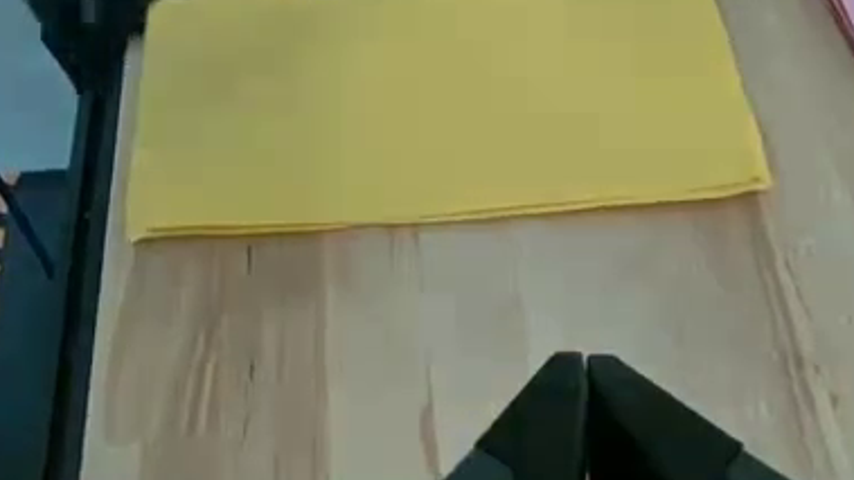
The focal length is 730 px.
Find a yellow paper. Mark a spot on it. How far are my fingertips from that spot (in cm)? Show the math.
Where the fingertips would meet: at (597, 391), depth: about 10.9 cm
Yellow paper: at (427, 52), depth: about 39.1 cm
Forward = object depth - fingertip depth = 39.1 - 10.9 = 28.2 cm
Right of the fingertips: about -6.4 cm
Down from the fingertips: about -13.3 cm
Distance = sqrt(forward^2 + right^2 + down^2) = sqrt(28.2^2 + (-6.4)^2 + (-13.3)^2) = 31.8 cm
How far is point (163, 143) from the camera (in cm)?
35.4
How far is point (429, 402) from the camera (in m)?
0.313
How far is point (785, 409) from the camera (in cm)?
32.4
